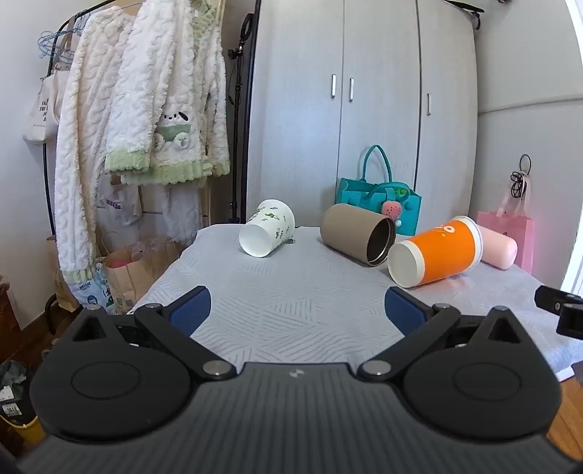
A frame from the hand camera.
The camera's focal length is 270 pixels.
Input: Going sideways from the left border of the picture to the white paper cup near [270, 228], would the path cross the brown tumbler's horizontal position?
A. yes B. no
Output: B
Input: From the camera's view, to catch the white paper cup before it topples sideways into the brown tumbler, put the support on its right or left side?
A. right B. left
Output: A
